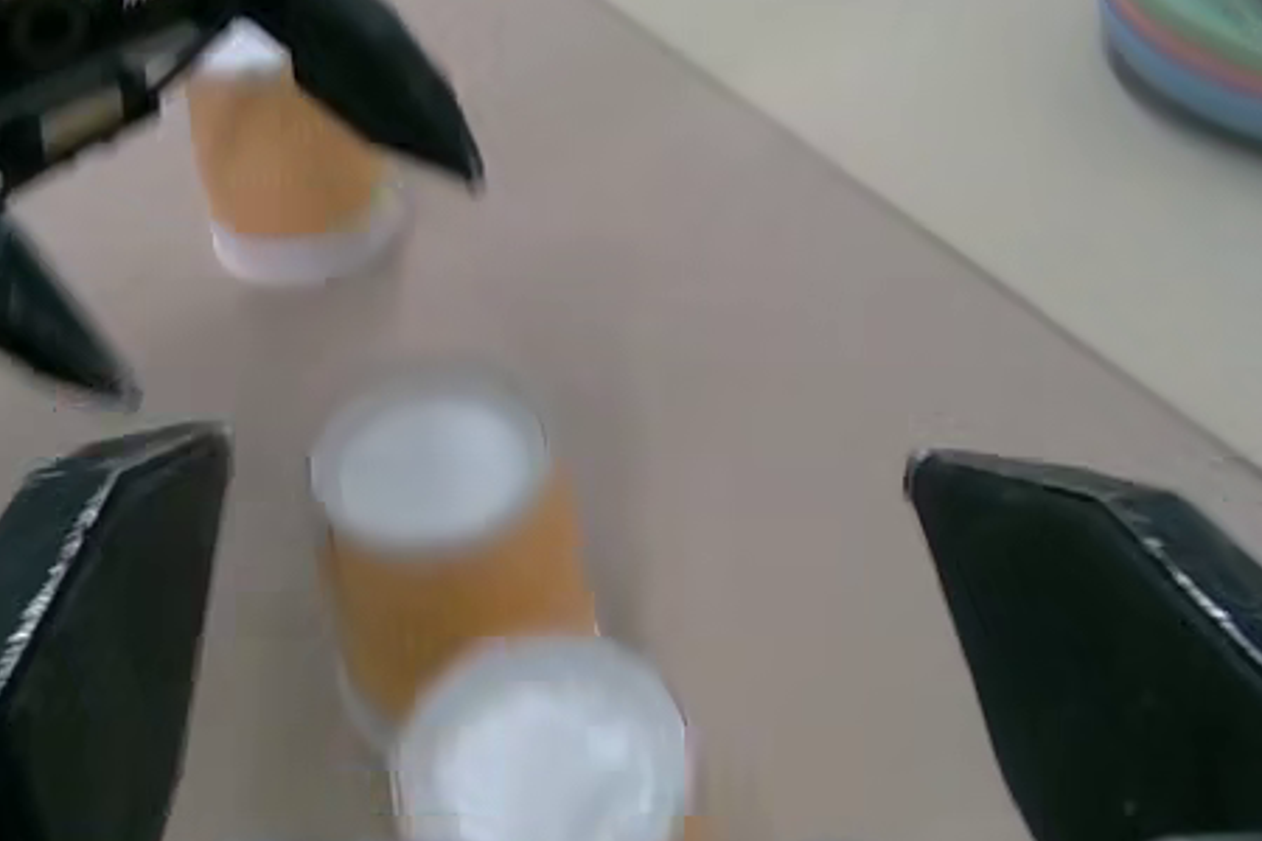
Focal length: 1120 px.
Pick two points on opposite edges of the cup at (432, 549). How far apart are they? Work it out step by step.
True span ≈ 5.6 cm
Edges: (323, 570), (577, 522)
Apparent span = √((577 − 323)² + (570 − 522)²) = 258 px
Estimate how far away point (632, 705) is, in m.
0.184
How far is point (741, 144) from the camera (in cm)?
45.1
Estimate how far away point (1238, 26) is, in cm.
43.0
